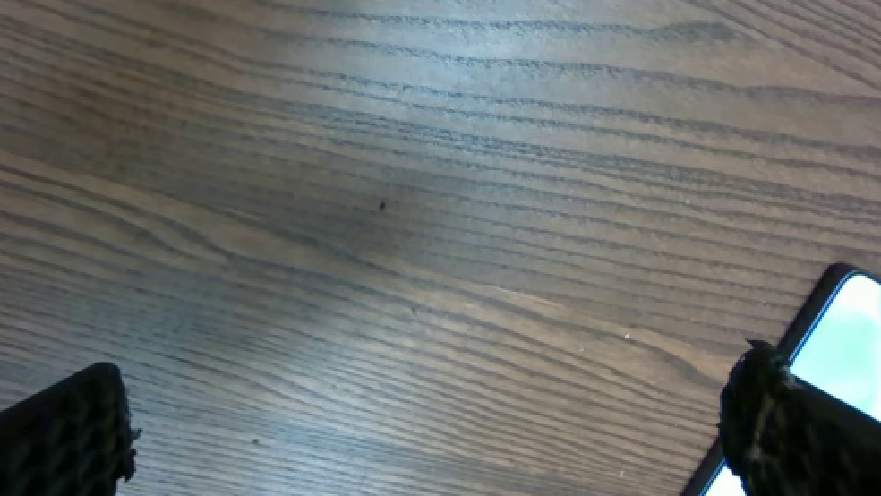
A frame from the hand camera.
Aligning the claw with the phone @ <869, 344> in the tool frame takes 19.4 cm to the right and 9.3 cm down.
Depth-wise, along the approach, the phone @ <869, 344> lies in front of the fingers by 12.0 cm.
